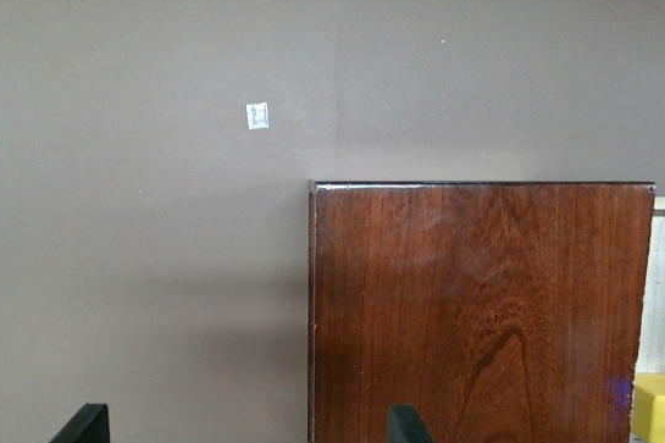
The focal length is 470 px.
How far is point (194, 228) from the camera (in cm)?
57.4
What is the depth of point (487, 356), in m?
0.37
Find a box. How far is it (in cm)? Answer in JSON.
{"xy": [471, 347], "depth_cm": 37.0}
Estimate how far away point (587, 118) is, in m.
0.55
